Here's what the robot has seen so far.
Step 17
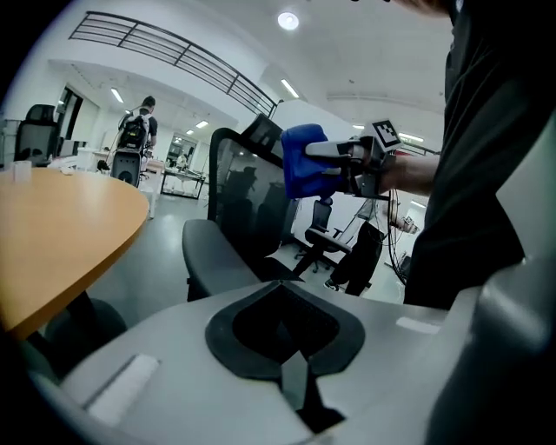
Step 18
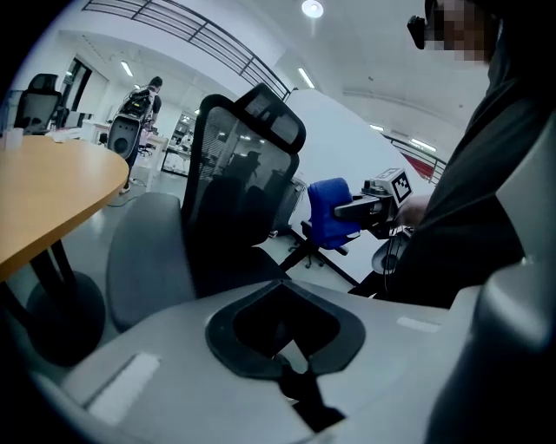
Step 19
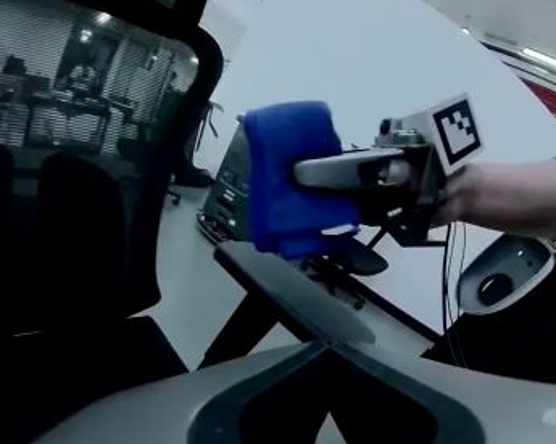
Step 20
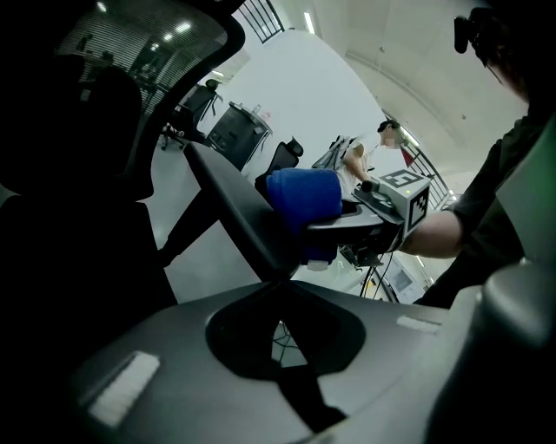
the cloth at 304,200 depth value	14 centimeters.
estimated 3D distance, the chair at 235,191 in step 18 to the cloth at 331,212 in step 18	38 centimeters.
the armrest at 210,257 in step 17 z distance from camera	19 centimeters.
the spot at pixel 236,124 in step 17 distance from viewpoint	321 centimeters.
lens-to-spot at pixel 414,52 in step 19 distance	167 centimeters.
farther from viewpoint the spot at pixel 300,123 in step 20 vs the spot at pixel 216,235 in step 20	The spot at pixel 300,123 in step 20.
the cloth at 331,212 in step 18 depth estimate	25 centimeters.
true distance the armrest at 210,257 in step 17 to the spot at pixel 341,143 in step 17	29 centimeters.
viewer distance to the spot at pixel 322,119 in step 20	165 centimeters.
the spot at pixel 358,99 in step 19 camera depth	201 centimeters.
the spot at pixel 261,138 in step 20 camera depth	160 centimeters.
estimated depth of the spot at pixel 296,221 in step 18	264 centimeters.
